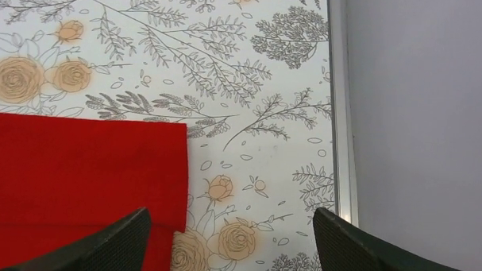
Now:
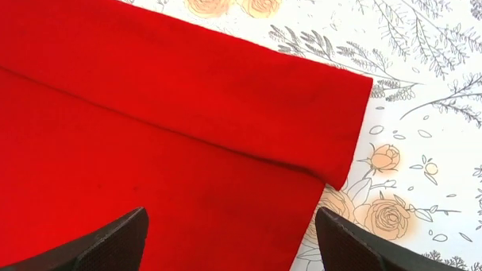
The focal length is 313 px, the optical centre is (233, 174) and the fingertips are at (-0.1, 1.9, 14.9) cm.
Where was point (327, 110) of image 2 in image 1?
[155, 161]
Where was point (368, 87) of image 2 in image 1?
[183, 131]
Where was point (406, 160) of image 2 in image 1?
[238, 184]
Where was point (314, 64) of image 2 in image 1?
[132, 123]
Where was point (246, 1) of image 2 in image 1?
[56, 78]
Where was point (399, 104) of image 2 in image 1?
[219, 137]
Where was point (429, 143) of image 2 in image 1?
[252, 164]
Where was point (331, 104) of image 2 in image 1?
[157, 155]
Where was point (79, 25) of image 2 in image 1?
out of view
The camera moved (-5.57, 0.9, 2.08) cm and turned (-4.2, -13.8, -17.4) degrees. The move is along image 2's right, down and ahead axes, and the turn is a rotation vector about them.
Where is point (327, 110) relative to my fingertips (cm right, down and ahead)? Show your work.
Same point in image 1: (155, 161)
Lens distortion: small
Corrected for the turn = (155, 161) rotated by (4.2, 13.8, 17.4) degrees = (241, 128)
Parallax in x = 241 - 327 = -86 px
Pixels from centre = 241 - 233 = 8 px
Depth = (focal length × move right - pixels from centre × move ahead) / parallax = (313 × (-5.57) - 8 × 2.08) / (-86) = (-1743.41 - 16.64) / (-86) = -1760.05 / (-86) = 20.5 cm
Right of the camera = (x - centre x) × depth / focal length = (327 - 233) × 20.5 / 313 = 6.2 cm
Down from the camera = (y - centre y) × depth / focal length = (110 - 174) × 20.5 / 313 = -4.2 cm
From the fingertips = (right, down, depth) - fingertips = (6.2, -4.2, 20.5) - (-0.1, 1.9, 14.9) = (6.3, -6.1, 5.6) cm
Would the fingertips close on that exact spot? no
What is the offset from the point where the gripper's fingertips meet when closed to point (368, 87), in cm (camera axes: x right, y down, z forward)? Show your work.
Same point in image 1: (183, 131)
Lens distortion: small
Corrected for the turn = (183, 131) rotated by (4.2, 13.8, 17.4) degrees = (276, 106)
Parallax in x = 276 - 368 = -92 px
Pixels from centre = 276 - 233 = 43 px
Depth = (focal length × move right - pixels from centre × move ahead) / parallax = (313 × (-5.57) - 43 × 2.08) / (-92) = (-1743.41 - 89.44) / (-92) = -1832.85 / (-92) = 19.9 cm
Right of the camera = (x - centre x) × depth / focal length = (368 - 233) × 19.9 / 313 = 8.6 cm
Down from the camera = (y - centre y) × depth / focal length = (87 - 174) × 19.9 / 313 = -5.5 cm
From the fingertips = (right, down, depth) - fingertips = (8.6, -5.5, 19.9) - (-0.1, 1.9, 14.9) = (8.7, -7.4, 5.0) cm
Would the fingertips close on that exact spot? no
